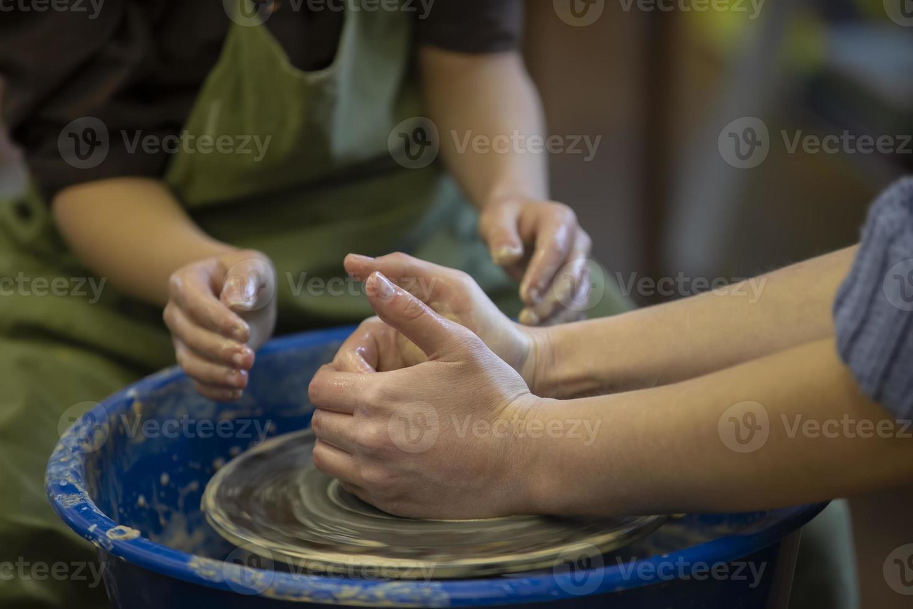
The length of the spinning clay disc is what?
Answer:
Around 11.4 inches.
